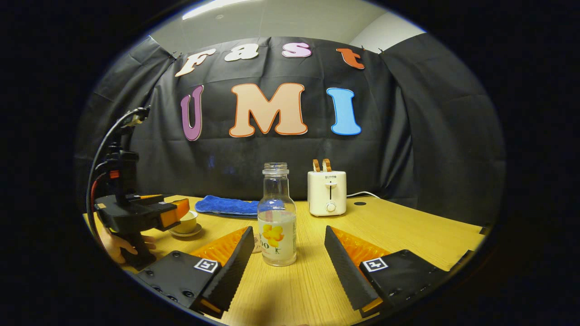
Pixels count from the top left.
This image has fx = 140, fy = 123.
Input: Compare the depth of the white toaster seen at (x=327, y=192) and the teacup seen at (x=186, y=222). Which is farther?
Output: the white toaster
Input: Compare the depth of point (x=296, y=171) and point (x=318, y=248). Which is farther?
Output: point (x=296, y=171)
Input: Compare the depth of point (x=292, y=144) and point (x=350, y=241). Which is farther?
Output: point (x=292, y=144)
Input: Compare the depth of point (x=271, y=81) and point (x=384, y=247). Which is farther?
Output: point (x=271, y=81)
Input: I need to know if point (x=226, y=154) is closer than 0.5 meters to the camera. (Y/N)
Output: N
